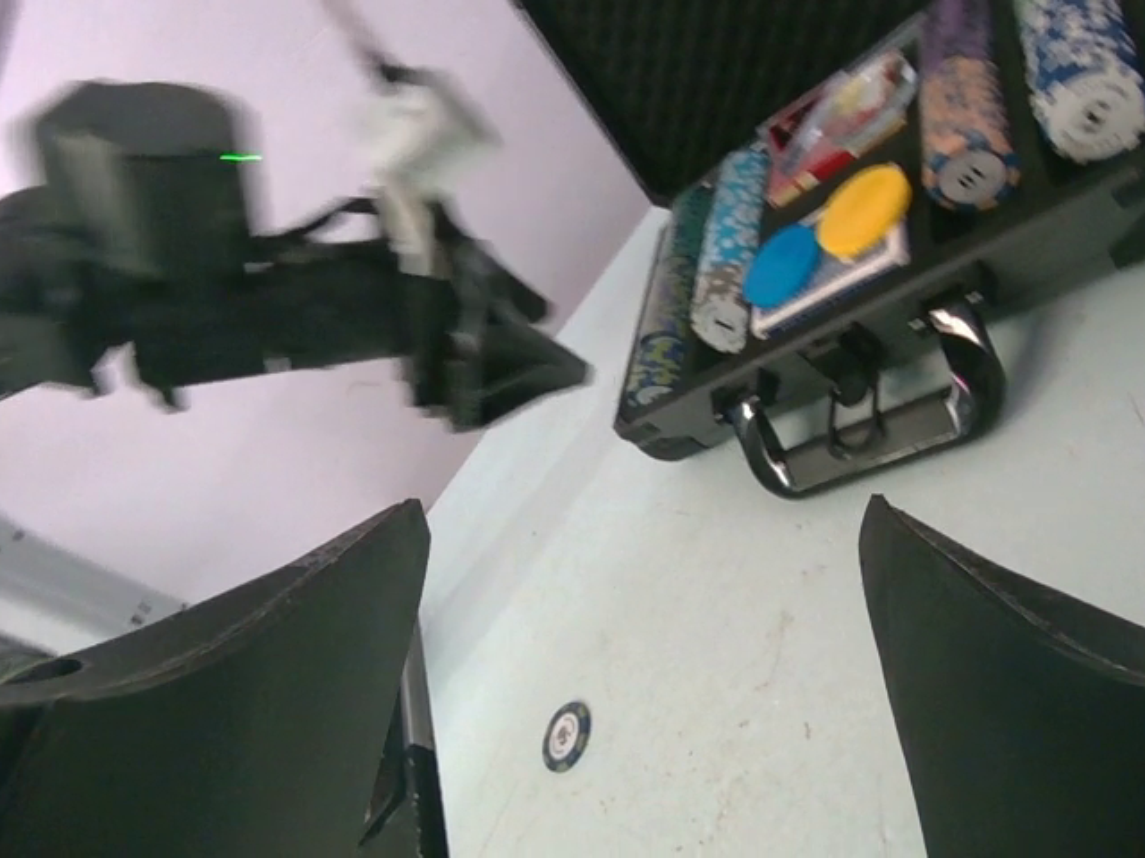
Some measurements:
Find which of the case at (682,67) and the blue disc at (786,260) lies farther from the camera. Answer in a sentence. In this photo, of the case at (682,67) and the blue disc at (786,260), the more distant one is the case.
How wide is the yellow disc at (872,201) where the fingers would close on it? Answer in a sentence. To grasp the yellow disc at (872,201), the gripper must open about 5.0 centimetres.
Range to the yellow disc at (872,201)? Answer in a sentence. The camera sees the yellow disc at (872,201) at a depth of 37.4 centimetres.
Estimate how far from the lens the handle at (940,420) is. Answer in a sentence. The handle at (940,420) lies at roughly 33.4 centimetres from the camera.
